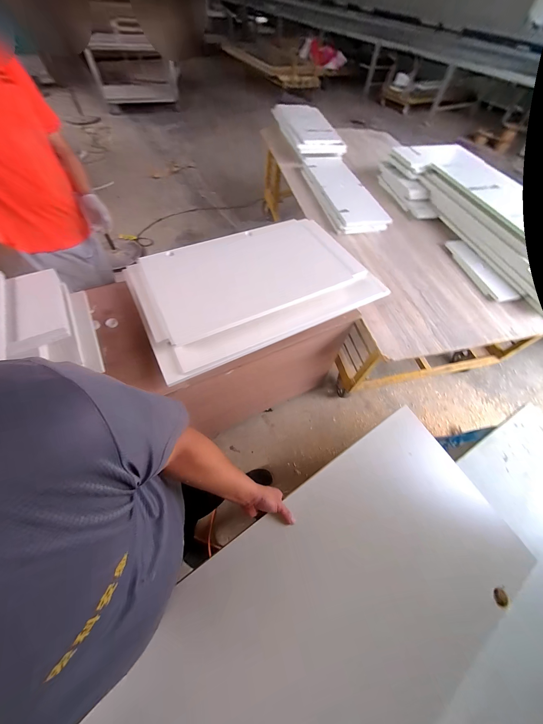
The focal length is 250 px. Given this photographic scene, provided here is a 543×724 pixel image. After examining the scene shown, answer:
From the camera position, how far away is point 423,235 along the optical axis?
1.422 metres

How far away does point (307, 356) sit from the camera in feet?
3.790

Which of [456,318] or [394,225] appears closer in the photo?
[456,318]

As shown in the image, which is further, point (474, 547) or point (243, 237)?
point (243, 237)

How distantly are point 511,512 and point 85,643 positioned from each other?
94.5 cm

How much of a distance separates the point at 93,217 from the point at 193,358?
94.3 centimetres

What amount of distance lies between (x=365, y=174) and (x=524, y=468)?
188.1 cm

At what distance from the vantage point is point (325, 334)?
3.426ft

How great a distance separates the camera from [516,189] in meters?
1.200

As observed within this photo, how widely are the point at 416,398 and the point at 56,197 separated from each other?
2.257 m

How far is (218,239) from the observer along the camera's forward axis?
1068 millimetres

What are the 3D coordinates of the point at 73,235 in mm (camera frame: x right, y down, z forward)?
(-894, -570, 1123)

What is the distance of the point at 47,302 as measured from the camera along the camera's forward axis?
2.803 feet

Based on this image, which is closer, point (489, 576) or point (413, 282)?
point (489, 576)

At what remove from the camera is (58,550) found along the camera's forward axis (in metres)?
0.164

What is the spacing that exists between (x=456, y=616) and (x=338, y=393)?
3.701 ft

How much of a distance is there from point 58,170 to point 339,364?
1.627 metres

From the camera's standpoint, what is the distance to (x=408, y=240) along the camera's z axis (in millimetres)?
1392

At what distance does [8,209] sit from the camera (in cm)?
99.3

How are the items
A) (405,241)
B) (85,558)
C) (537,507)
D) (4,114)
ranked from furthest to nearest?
(405,241) → (4,114) → (537,507) → (85,558)

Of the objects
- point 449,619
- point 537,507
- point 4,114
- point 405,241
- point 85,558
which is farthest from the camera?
point 405,241

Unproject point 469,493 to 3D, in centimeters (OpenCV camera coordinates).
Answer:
(55.6, 36.8, 69.6)

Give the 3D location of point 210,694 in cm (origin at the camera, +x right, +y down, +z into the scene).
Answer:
(-15.3, 84.0, 62.8)
